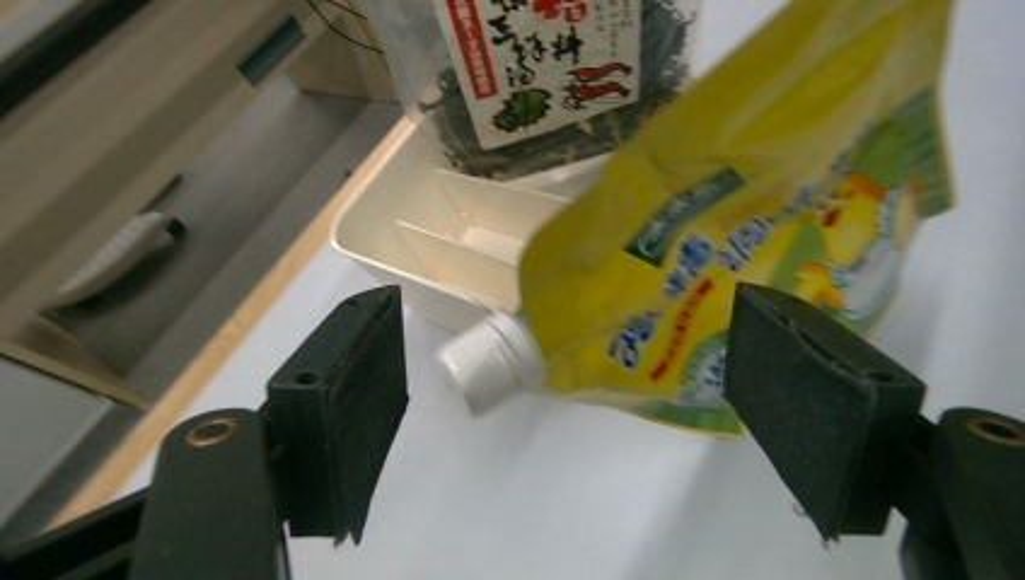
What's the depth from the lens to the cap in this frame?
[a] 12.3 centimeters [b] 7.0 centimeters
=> a
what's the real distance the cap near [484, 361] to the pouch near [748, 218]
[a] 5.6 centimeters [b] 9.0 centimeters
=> b
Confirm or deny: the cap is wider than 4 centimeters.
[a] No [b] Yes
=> a
